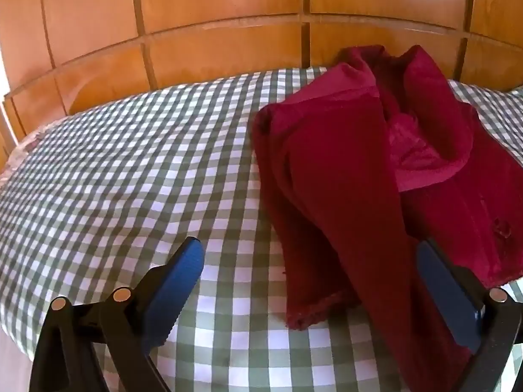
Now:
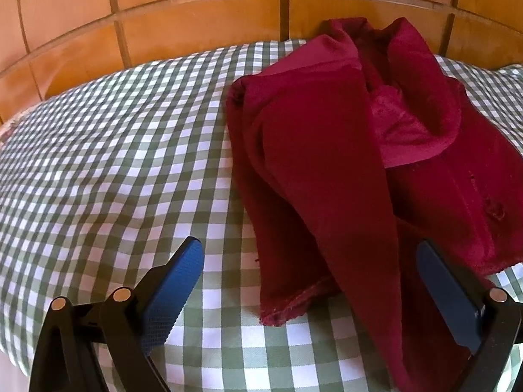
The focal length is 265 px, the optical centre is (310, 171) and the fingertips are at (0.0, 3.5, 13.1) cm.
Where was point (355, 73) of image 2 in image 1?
[373, 101]
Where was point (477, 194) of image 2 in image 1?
[486, 214]
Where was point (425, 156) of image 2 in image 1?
[437, 180]
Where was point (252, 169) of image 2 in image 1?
[280, 192]
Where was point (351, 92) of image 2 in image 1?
[370, 120]
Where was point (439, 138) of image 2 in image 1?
[451, 162]
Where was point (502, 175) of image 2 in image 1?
[510, 195]
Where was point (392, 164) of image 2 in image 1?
[406, 188]
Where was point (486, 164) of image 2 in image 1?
[495, 185]
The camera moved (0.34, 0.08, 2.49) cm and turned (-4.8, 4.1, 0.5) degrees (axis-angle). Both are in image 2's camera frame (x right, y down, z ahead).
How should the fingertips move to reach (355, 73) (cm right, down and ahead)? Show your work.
Match in image 1: (373, 101)
Lens distortion: small
Corrected for the turn = (373, 101) rotated by (4.8, -4.1, -0.5) degrees = (354, 77)
Disparity in y = 77 - 73 = 4 px, too small to triangulate
Estimated depth ≈ 33.1 cm
Right of the camera ≈ 6.1 cm
Down from the camera ≈ -13.1 cm
Offset = (right, down, depth) - fingertips = (6.1, -13.1, 33.1) - (0.0, 3.5, 13.1) = (6.1, -16.6, 20.0) cm
Between the fingers? no
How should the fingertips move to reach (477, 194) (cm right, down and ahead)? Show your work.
Match in image 1: (486, 214)
Lens distortion: too large to triangulate
Estimated depth ≈ 23.0 cm
Right of the camera ≈ 17.1 cm
Down from the camera ≈ 2.3 cm
Offset = (right, down, depth) - fingertips = (17.1, 2.3, 23.0) - (0.0, 3.5, 13.1) = (17.1, -1.2, 9.9) cm
Between the fingers? no
